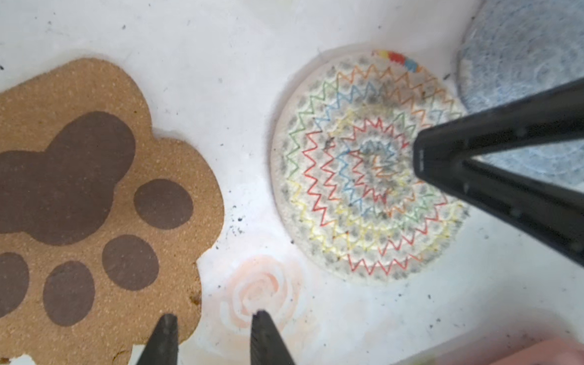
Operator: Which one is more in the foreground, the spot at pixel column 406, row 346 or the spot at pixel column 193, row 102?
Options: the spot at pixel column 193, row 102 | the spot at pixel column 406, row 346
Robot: the spot at pixel column 193, row 102
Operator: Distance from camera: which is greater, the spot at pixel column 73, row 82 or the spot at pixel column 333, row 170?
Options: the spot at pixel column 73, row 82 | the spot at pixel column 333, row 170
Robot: the spot at pixel column 333, row 170
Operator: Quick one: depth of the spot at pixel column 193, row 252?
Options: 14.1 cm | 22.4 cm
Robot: 14.1 cm
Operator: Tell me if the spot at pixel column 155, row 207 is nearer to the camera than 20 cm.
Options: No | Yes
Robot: Yes
